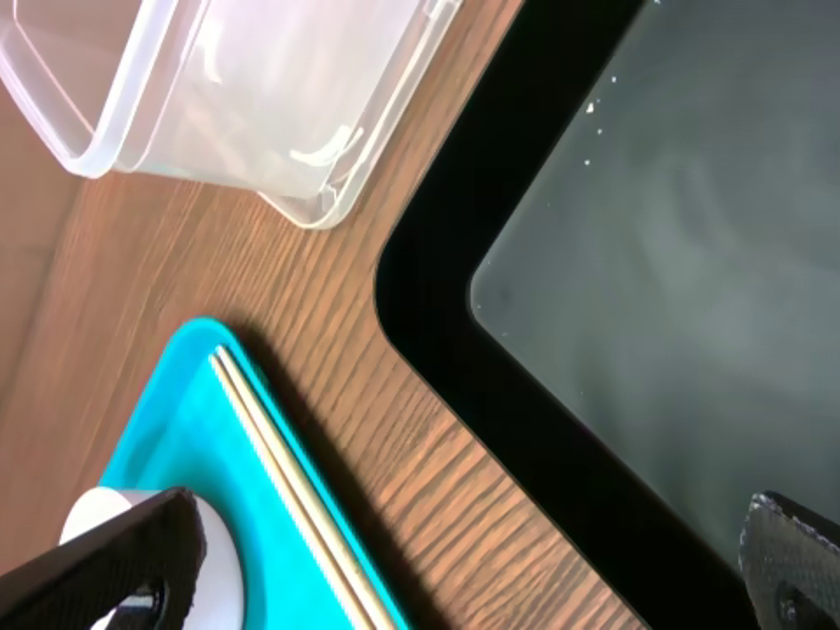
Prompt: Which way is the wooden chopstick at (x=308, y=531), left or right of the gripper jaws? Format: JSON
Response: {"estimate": "left"}

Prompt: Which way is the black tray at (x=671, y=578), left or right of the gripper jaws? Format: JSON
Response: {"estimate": "right"}

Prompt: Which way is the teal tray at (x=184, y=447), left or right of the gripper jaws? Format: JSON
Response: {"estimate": "left"}

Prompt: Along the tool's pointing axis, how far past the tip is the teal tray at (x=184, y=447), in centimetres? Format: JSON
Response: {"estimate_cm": 19.3}

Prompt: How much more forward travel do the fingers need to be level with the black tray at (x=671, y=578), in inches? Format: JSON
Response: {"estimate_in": 1.5}

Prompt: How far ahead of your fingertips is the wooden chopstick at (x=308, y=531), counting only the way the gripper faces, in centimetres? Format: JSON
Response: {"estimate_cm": 11.6}

